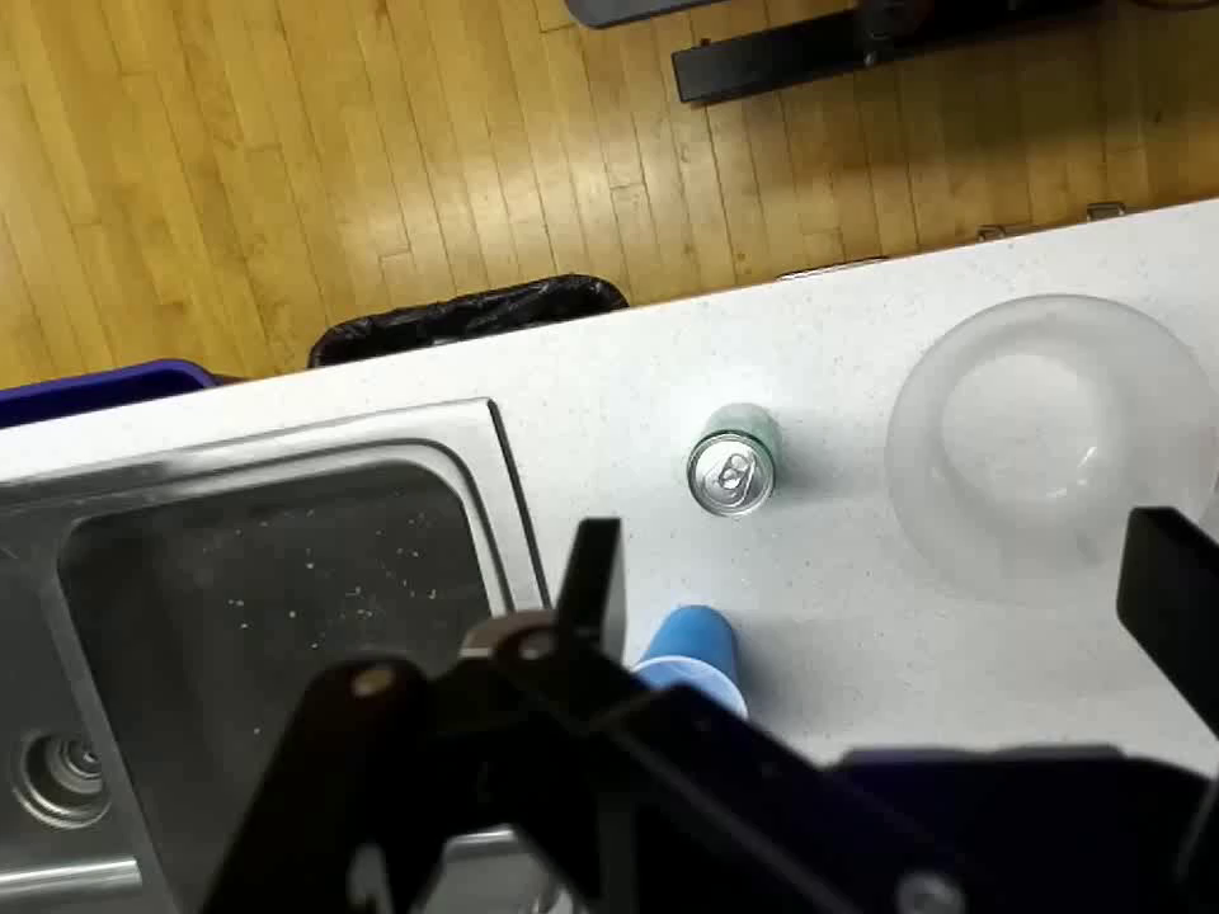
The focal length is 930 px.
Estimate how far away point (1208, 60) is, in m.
1.39
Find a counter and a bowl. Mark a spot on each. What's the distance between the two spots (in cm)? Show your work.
Counter: at (832, 557), depth ≈ 69.3 cm
Bowl: at (1046, 437), depth ≈ 65.4 cm
Offset in the image plane ≈ 17.1 cm
Depth offset = 69.3 − 65.4 = 3.9 cm
Straight-line distance = √(offset in the image plane² + depth offset²) = √(17.1² + 3.9²) = 17.5 cm
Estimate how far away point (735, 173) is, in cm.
148.4
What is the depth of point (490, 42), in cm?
146.7
